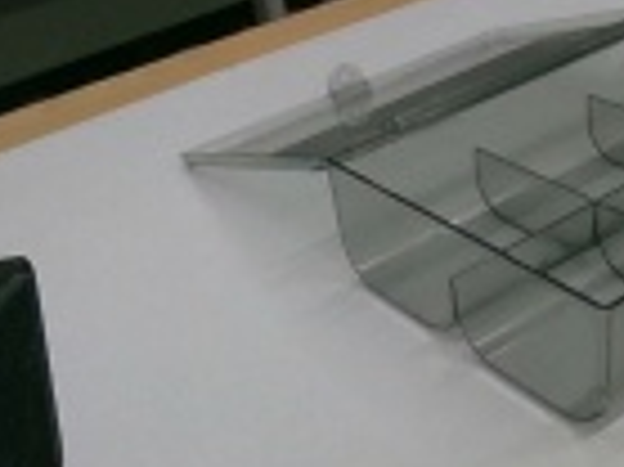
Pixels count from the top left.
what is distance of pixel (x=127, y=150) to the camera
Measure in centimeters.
About 47.5 cm.
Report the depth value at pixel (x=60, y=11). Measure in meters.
It's about 1.398 m away.
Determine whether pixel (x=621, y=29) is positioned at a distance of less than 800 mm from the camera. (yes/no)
yes
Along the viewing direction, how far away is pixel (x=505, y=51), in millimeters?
Its depth is about 500 mm.
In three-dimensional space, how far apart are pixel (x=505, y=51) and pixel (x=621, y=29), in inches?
Estimated: 4.6 in.
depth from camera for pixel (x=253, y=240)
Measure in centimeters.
Around 38.4 cm.
